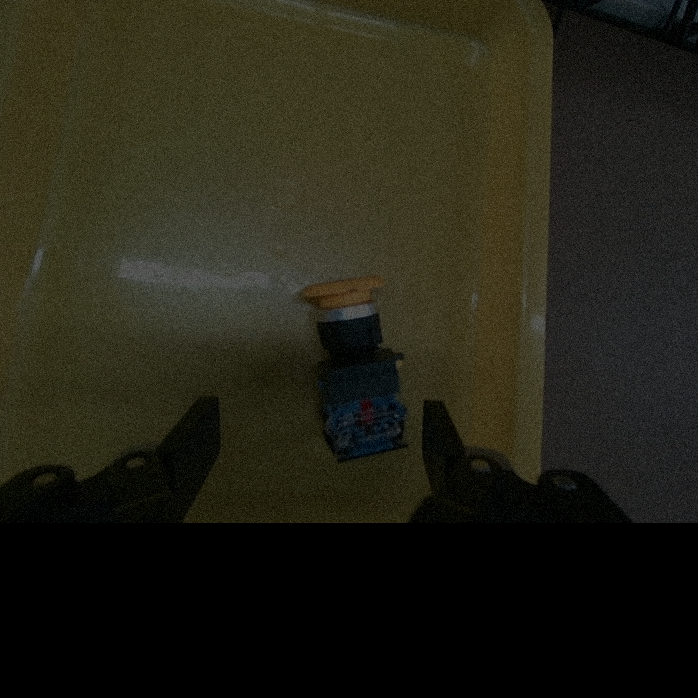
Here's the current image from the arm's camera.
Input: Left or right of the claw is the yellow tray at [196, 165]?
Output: left
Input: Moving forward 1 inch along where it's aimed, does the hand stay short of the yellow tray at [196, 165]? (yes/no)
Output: Yes.
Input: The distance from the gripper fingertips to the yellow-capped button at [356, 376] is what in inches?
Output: 1
